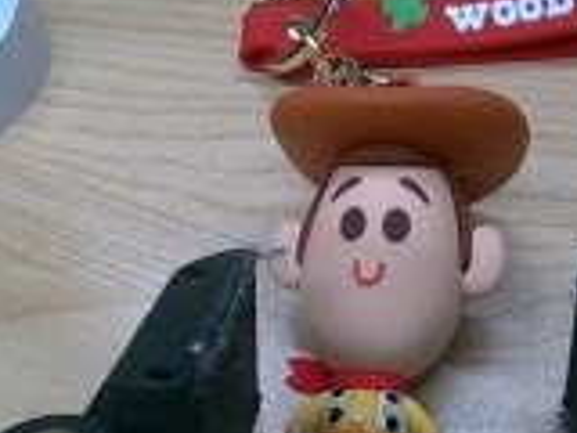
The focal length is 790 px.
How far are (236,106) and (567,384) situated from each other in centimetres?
8.9

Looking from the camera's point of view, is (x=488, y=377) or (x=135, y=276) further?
(x=135, y=276)

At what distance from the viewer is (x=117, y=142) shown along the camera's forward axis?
16.5 cm

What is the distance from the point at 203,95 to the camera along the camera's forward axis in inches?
6.70

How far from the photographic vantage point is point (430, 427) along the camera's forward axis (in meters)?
0.108

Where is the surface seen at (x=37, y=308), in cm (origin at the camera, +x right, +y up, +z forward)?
(-4.4, -1.7, 14.3)

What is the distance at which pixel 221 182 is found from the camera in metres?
0.154

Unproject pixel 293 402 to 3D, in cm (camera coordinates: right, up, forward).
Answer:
(0.1, -3.0, 12.3)

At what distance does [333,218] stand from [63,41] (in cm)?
10.2

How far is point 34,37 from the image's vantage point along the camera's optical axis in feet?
0.585

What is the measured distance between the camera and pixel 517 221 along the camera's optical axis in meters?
0.138

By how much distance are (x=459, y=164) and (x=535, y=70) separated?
52mm

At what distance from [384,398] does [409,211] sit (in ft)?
0.088

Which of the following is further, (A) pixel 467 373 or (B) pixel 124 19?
(B) pixel 124 19

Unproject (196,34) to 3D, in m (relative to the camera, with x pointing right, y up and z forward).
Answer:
(-0.020, 0.040, 0.183)

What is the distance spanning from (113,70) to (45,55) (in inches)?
0.61

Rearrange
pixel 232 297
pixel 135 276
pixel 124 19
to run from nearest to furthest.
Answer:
1. pixel 232 297
2. pixel 135 276
3. pixel 124 19

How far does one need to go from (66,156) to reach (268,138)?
0.136ft

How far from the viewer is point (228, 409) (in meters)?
0.082

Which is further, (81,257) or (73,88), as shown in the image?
(73,88)

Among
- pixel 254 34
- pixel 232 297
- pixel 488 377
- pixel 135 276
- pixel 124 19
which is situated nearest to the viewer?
pixel 232 297

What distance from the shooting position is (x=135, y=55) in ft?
0.594

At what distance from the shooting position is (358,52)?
0.164 m
